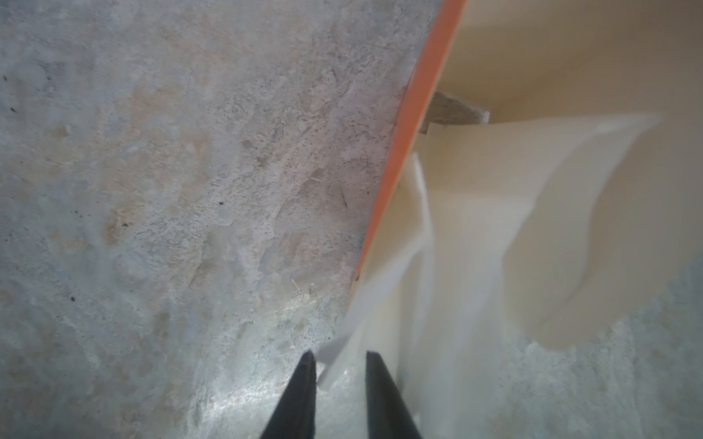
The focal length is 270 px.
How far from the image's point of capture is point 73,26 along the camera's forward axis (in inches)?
5.80

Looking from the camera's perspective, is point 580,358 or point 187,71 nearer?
point 187,71

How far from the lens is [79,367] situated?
0.553ft

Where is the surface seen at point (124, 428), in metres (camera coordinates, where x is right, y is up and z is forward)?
(-0.154, -0.133, 0.175)

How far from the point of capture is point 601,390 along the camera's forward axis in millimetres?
192

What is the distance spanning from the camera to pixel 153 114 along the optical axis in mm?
155

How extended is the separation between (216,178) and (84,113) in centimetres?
8.6

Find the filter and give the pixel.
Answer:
(474,246)

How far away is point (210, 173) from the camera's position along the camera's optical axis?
0.16 m

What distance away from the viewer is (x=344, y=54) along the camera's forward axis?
158 mm

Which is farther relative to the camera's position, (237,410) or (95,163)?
(237,410)

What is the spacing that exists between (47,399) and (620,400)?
1.282 ft

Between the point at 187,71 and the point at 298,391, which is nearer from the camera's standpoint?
the point at 298,391

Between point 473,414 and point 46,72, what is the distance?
340 mm

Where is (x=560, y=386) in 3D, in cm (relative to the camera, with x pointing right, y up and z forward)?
(14.3, -10.8, 19.0)

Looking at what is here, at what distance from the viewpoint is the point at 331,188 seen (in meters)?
0.17

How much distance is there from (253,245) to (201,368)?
0.09m

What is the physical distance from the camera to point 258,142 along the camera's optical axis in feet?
0.53
